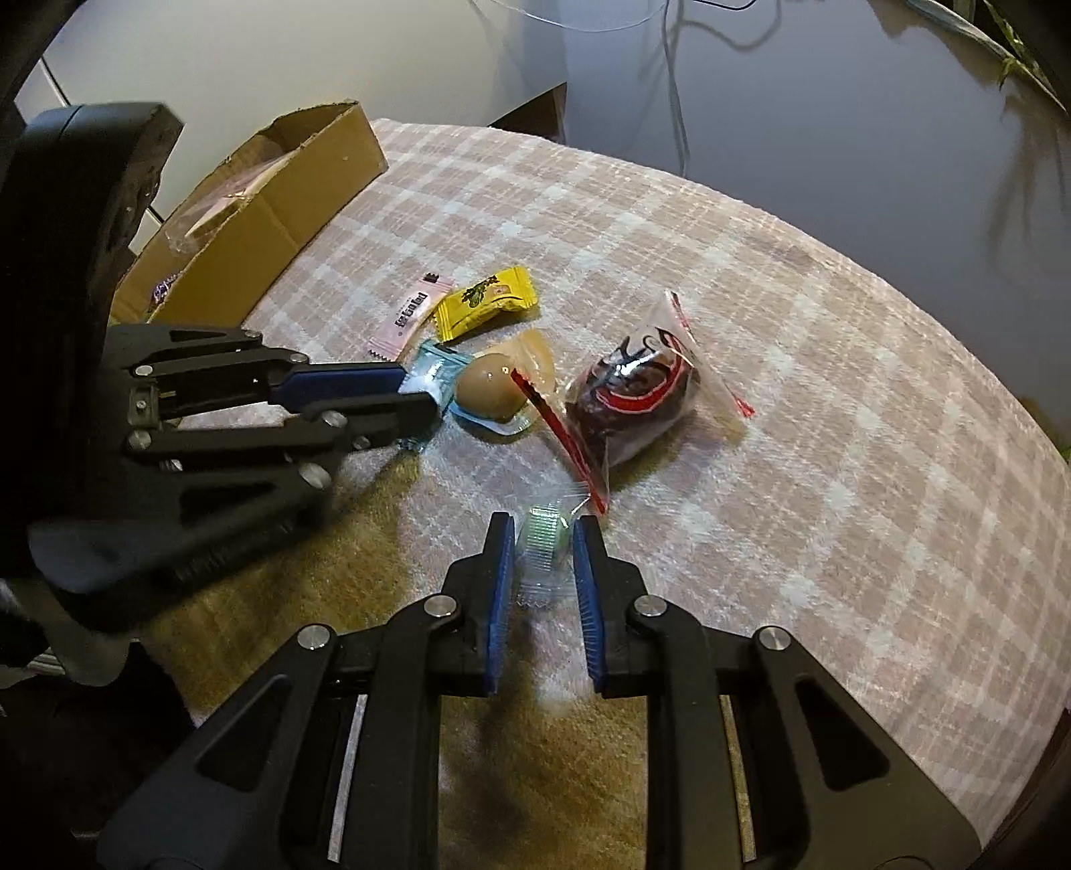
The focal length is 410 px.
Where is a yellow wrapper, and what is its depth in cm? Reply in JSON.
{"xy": [507, 291], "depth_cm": 17.0}
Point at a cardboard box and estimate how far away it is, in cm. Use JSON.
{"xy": [336, 155], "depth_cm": 21.1}
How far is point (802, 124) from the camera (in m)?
0.350
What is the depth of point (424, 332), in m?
0.181
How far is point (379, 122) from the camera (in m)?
0.301
